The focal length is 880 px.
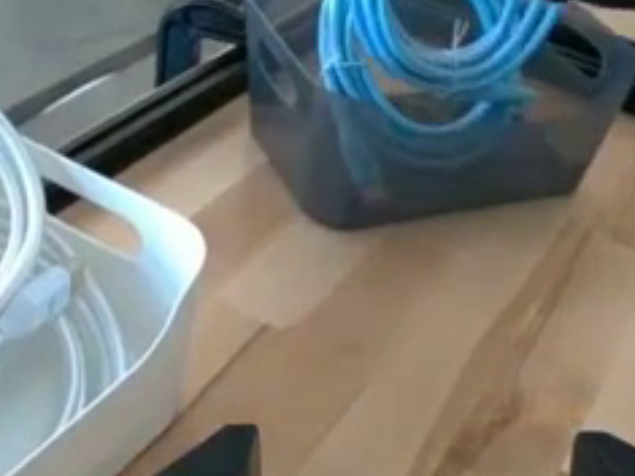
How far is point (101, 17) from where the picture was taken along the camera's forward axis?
2.78m

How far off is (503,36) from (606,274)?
13.8 cm

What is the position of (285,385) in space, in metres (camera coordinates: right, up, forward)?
(-0.014, -0.065, 0.380)

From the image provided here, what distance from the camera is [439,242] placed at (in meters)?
0.47

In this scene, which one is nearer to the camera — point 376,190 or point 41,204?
point 41,204

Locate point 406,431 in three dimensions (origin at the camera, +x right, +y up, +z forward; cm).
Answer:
(3.8, -8.2, 36.5)

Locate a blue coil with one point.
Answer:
(409,6)

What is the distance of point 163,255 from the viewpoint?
0.34 m

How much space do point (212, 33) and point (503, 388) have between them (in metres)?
0.33

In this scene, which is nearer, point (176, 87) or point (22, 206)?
point (22, 206)

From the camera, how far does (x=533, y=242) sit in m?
0.48

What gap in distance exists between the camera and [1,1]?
2.81m

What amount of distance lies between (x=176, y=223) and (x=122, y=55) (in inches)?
93.96

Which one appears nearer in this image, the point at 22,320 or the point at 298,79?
the point at 22,320

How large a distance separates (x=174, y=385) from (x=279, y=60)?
0.20 metres

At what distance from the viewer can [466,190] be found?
0.49 meters

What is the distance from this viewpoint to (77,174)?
356 mm

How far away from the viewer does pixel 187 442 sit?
349 mm
